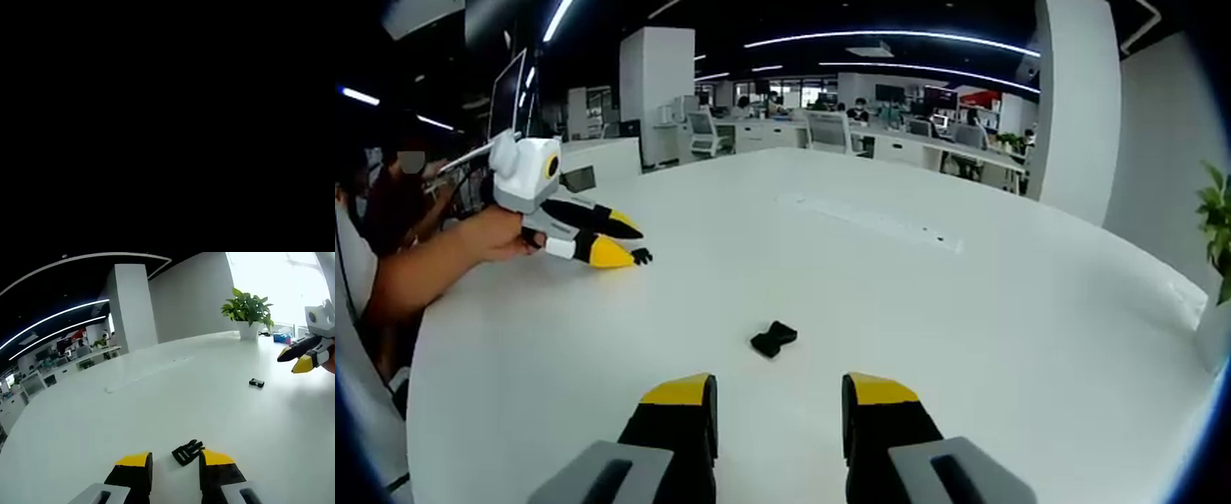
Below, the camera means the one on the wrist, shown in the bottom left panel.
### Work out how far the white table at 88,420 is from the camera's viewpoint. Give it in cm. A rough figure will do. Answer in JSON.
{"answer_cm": 21}

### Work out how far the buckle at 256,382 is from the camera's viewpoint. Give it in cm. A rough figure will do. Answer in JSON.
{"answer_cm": 22}

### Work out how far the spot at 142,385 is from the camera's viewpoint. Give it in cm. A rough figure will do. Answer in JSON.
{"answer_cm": 33}

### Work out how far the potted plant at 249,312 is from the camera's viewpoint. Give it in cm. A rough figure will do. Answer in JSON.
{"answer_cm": 65}

